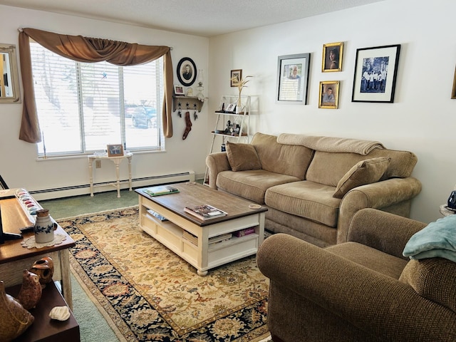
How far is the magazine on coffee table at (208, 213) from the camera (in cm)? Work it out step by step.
Edges: (183, 208), (227, 214)
Real size ≈ 34.7 cm
Apparent size = sqrt((227 - 183)^2 + (214 - 208)^2) = 44 px
Focal length ≈ 330 px
Distance = focal length * real size / apparent size = 330 * 34.7 / 44 = 260.3 cm
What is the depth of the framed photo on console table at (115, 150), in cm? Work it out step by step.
Edges: (106, 150), (123, 150)
Real size ≈ 23.3 cm
Apparent size = 123 - 106 = 17 px
Distance = focal length * real size / apparent size = 330 * 23.3 / 17 = 452.3 cm
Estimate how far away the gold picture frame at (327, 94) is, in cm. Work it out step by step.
Edges: (329, 81), (329, 109)
Real size ≈ 32.8 cm
Apparent size = 109 - 81 = 28 px
Distance = focal length * real size / apparent size = 330 * 32.8 / 28 = 386.6 cm
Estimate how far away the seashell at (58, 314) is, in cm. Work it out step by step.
Edges: (49, 313), (70, 313)
Real size ≈ 8.5 cm
Apparent size = 70 - 49 = 21 px
Distance = focal length * real size / apparent size = 330 * 8.5 / 21 = 133.6 cm
